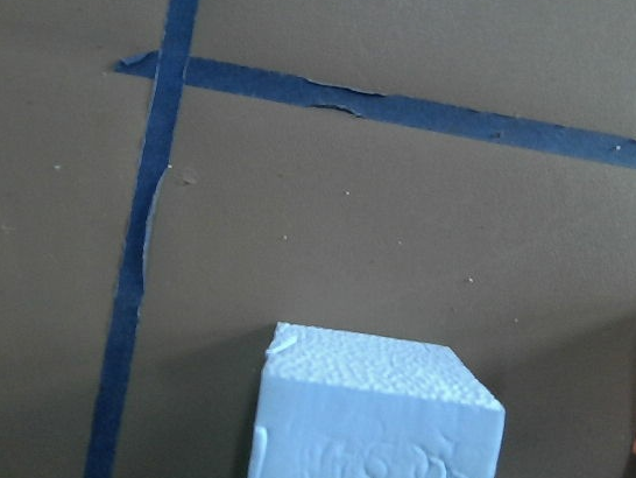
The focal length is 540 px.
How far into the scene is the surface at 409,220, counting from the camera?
183mm
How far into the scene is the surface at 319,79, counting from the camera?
180mm
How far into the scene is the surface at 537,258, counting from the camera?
183mm
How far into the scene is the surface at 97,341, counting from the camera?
187mm
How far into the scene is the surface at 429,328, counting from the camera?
185mm
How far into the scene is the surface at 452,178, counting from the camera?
182mm
